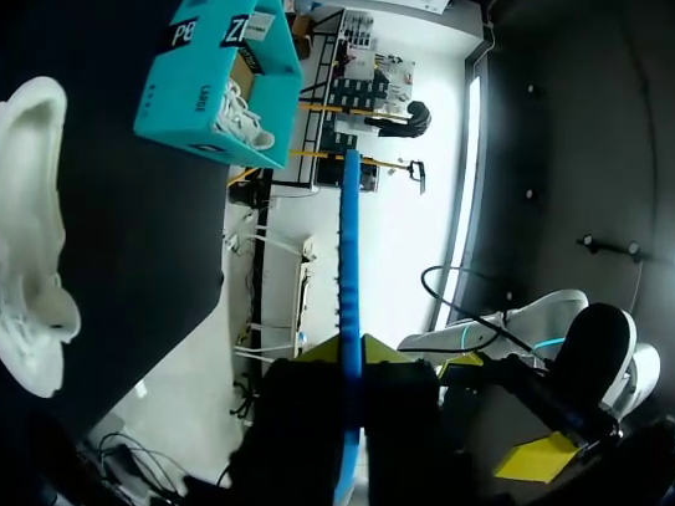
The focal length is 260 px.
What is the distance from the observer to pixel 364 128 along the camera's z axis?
2667 millimetres

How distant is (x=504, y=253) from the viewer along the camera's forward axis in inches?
114.11

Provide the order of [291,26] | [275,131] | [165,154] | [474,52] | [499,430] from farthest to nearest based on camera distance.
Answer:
[474,52]
[499,430]
[291,26]
[275,131]
[165,154]

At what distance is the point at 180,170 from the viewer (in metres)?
0.421

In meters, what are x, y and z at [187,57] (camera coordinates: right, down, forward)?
(-0.213, -0.264, 0.240)

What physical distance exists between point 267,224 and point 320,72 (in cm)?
213.0

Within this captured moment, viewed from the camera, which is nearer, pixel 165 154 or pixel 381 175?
pixel 165 154

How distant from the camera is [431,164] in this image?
300.9 cm

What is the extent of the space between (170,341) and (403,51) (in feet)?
13.069

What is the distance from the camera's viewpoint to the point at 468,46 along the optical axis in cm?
247.0

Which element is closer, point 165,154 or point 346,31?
point 165,154

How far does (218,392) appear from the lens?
2.310 m

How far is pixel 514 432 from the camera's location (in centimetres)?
211.5

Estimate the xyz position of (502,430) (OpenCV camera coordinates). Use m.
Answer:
(2.096, 2.358, 2.300)

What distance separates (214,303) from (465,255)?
2.928 metres

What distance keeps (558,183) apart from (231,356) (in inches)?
168.91

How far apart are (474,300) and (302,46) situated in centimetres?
388.3

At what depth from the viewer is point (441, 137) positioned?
2962 millimetres

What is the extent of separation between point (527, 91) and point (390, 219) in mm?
2806

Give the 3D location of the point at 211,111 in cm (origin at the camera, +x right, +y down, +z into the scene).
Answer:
(-15.5, -16.9, 25.7)

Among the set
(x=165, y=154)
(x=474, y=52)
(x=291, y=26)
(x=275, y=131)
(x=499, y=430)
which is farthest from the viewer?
(x=474, y=52)

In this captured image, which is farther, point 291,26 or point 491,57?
point 491,57

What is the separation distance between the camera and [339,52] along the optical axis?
2455 mm
